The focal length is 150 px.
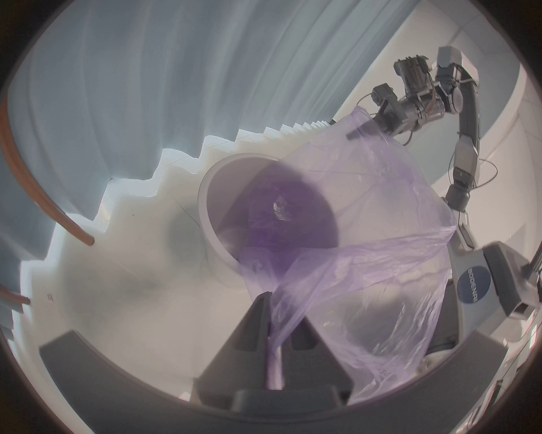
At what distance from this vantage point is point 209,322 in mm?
278

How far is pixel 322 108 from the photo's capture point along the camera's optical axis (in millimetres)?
1112

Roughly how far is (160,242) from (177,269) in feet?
0.274

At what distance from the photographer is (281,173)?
280 mm

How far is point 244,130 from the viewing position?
73.6 cm

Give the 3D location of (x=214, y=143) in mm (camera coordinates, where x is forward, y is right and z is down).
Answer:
(578, -246, -321)

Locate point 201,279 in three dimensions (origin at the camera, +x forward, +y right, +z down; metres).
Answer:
(0.320, -0.169, 0.151)

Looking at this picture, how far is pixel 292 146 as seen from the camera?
875 millimetres

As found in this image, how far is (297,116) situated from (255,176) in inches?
36.21

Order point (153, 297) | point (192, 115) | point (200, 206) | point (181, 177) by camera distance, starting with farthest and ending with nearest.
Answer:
point (181, 177) → point (192, 115) → point (153, 297) → point (200, 206)

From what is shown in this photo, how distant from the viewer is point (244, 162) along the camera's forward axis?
24.0cm

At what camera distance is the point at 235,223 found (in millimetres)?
389

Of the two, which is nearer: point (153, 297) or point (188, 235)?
point (153, 297)

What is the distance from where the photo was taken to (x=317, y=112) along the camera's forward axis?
43.60 inches

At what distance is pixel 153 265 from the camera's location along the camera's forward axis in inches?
11.09

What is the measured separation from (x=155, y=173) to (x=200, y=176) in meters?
0.156

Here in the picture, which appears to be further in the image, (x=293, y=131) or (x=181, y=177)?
(x=293, y=131)

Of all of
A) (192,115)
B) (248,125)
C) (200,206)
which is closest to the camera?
(200,206)

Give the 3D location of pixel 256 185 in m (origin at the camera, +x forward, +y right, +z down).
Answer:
(0.301, -0.030, -0.067)

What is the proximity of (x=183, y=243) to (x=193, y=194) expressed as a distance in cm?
15.9

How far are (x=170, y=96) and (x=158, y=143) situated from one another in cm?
13.4

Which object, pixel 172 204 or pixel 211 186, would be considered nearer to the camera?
pixel 211 186

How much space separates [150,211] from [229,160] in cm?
30.8
